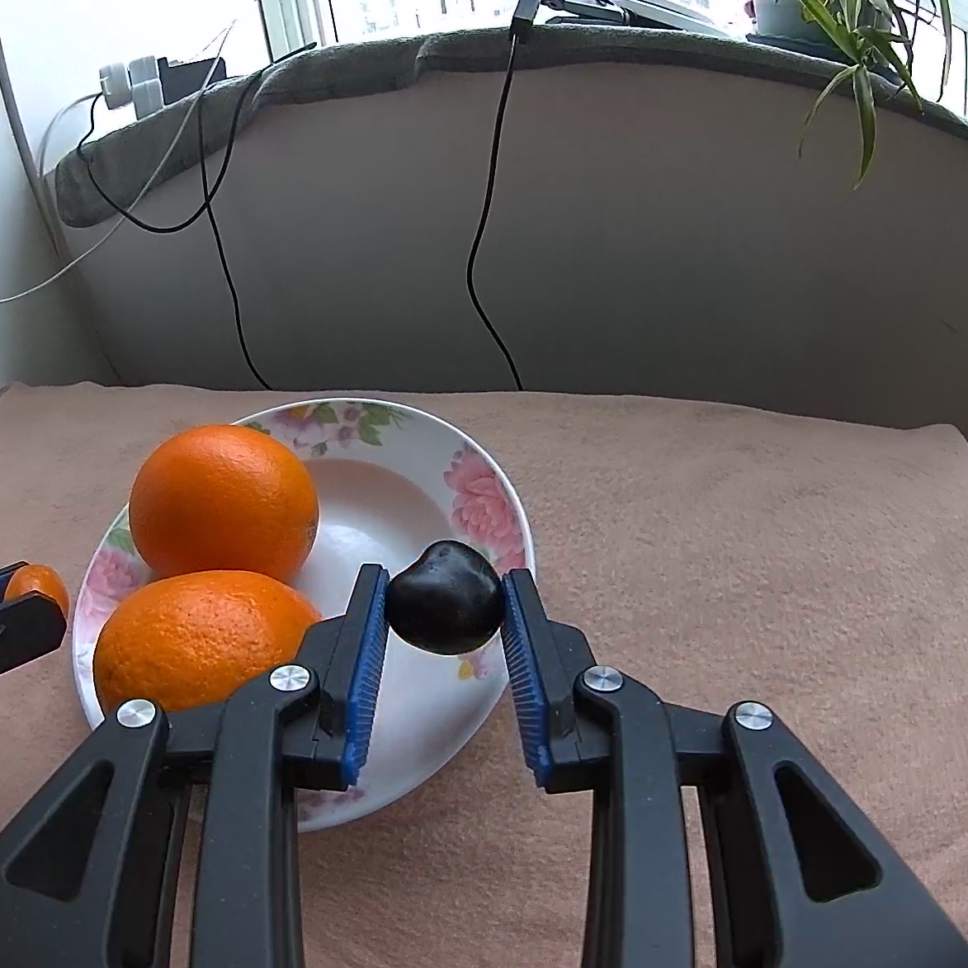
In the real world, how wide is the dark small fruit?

2.6 centimetres.

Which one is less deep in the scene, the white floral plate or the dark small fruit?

The dark small fruit.

